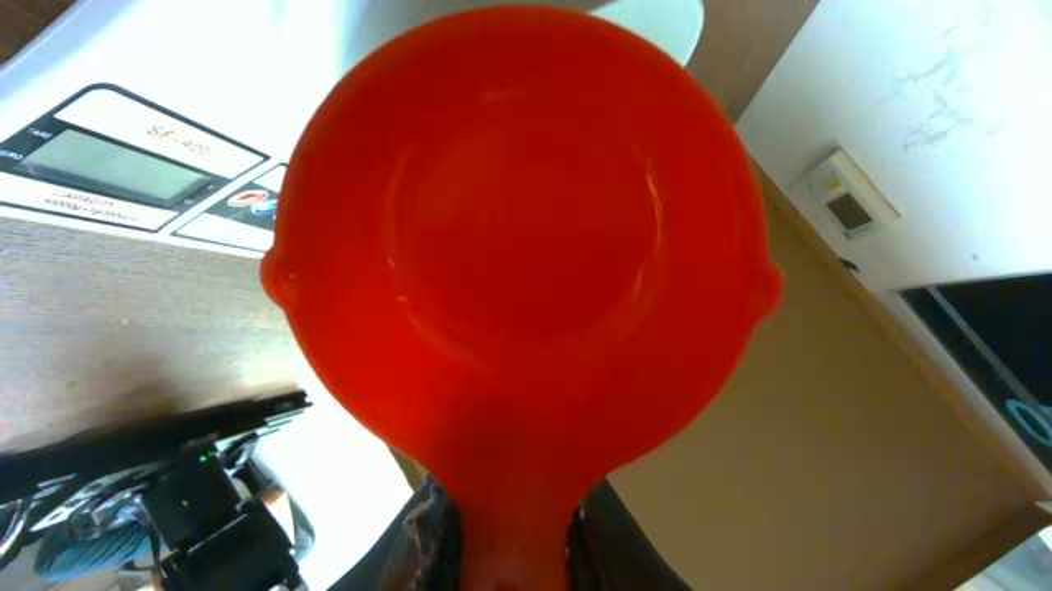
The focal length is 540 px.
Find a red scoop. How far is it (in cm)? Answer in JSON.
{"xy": [523, 279], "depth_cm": 9.0}
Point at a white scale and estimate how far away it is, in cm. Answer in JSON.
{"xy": [161, 91], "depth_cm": 14.2}
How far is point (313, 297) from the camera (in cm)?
7.9
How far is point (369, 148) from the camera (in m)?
0.082
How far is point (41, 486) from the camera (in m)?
0.338
